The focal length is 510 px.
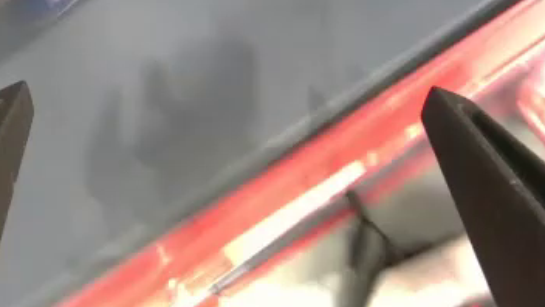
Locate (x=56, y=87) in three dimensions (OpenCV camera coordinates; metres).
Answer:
(-0.125, -0.037, 0.278)

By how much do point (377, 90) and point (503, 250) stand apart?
169 mm

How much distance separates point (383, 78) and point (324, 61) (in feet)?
0.101

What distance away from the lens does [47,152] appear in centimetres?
27.0

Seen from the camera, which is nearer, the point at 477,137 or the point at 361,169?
the point at 477,137

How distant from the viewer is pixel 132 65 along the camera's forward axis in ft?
0.912

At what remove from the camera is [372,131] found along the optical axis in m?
0.269

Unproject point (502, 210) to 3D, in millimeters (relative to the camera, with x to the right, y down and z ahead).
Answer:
(45, 11, 109)

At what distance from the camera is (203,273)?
265 mm

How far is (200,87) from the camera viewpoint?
0.274m

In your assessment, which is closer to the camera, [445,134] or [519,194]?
[519,194]

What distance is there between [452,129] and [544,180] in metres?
0.024

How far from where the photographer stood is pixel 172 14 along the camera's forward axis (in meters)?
0.283

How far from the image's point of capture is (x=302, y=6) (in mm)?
281

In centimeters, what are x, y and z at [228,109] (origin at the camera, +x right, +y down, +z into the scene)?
(-2.4, -2.3, 27.0)

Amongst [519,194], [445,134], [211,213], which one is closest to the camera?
[519,194]

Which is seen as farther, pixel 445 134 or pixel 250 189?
pixel 250 189

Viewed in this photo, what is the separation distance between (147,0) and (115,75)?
4.9cm

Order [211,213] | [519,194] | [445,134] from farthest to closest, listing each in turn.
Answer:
[211,213]
[445,134]
[519,194]

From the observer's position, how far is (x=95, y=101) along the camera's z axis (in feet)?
0.902

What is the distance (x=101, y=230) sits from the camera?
25.9 cm

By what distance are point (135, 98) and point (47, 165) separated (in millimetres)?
62

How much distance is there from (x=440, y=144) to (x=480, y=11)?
17.2cm
